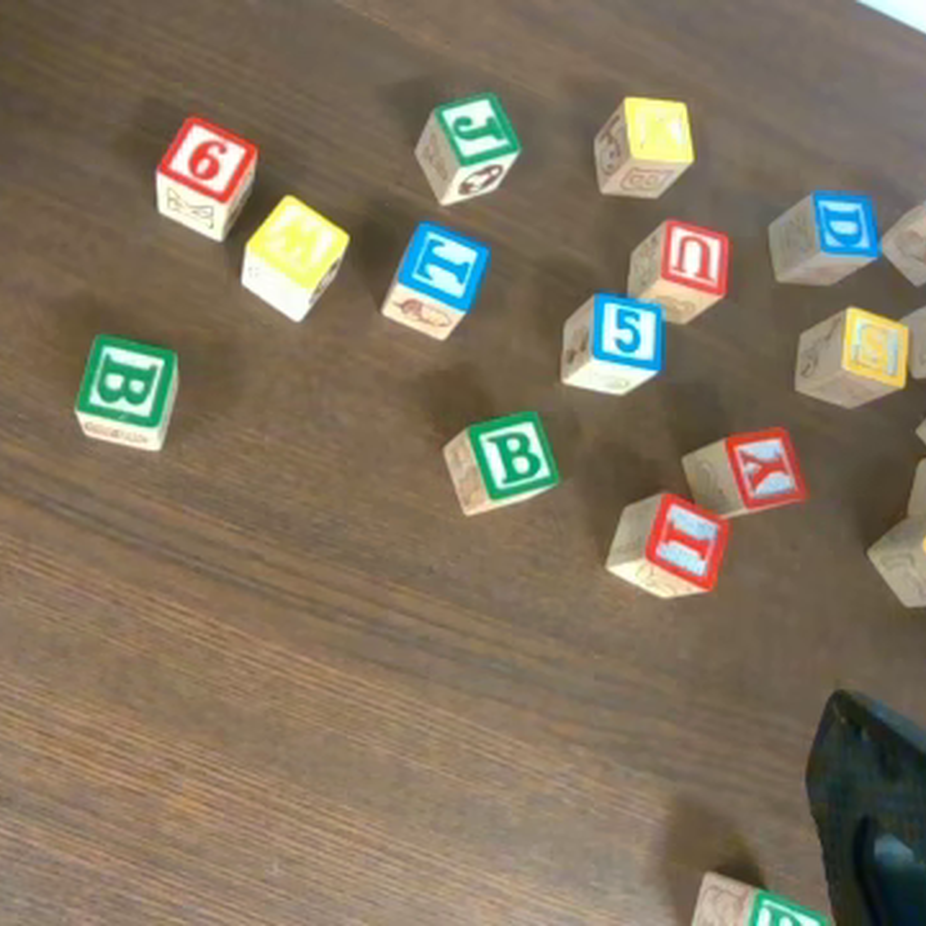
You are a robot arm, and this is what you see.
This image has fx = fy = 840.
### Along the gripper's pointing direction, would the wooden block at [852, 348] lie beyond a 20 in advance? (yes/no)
no

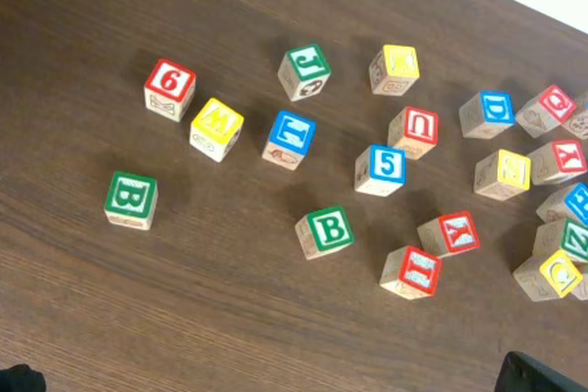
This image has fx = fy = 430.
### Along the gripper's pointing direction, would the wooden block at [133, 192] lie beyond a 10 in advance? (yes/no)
no

